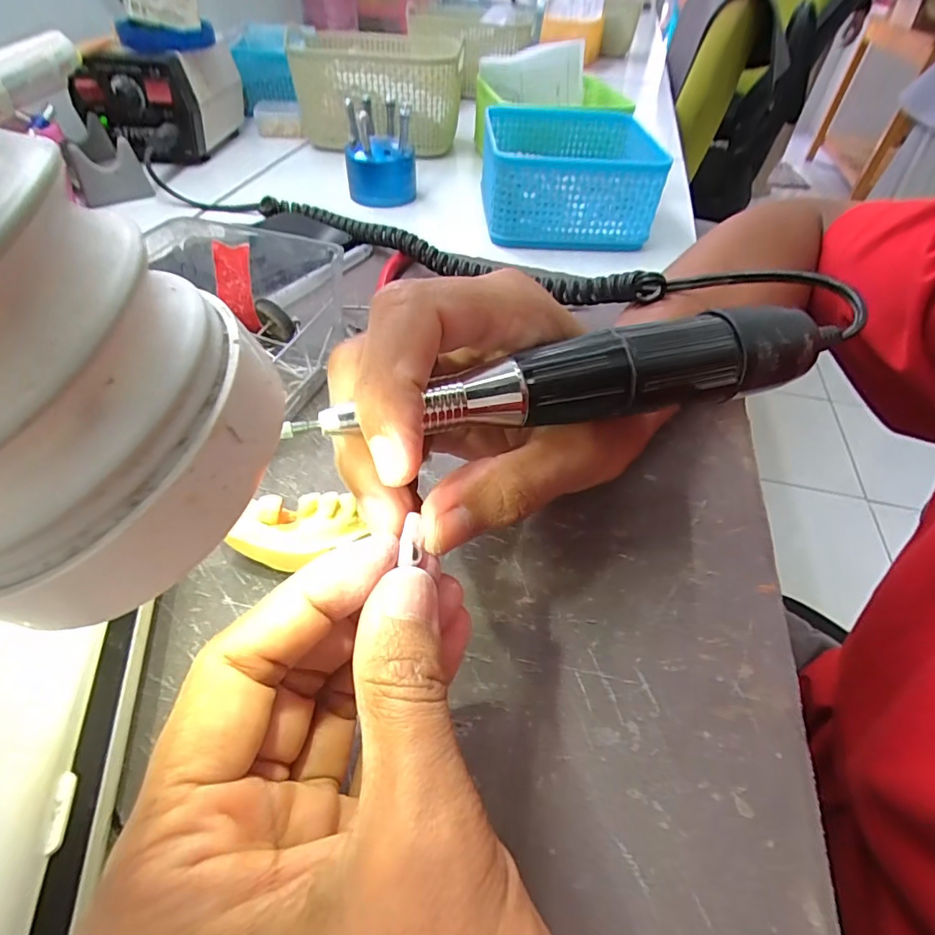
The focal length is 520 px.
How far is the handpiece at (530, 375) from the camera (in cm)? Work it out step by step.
Edge pixels: (281, 428), (840, 336)
True size ≈ 16.0 cm
Apparent size = √((840 − 281)² + (428 − 336)²) = 567 px
Depth = focal length × true size / apparent size = 520 × 16.0 / 567 = 14.7 cm
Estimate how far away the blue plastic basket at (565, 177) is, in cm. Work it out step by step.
Edge pixels: (482, 165), (672, 165)
True size ≈ 15.7 cm
Apparent size = 672 − 482 = 190 px
Depth = focal length × true size / apparent size = 520 × 15.7 / 190 = 43.0 cm
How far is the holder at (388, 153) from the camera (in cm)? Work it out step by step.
Edge pixels: (369, 98), (374, 208)
True size ≈ 9.4 cm
Apparent size = √((374 − 369)² + (208 − 98)²) = 110 px
Depth = focal length × true size / apparent size = 520 × 9.4 / 110 = 44.4 cm
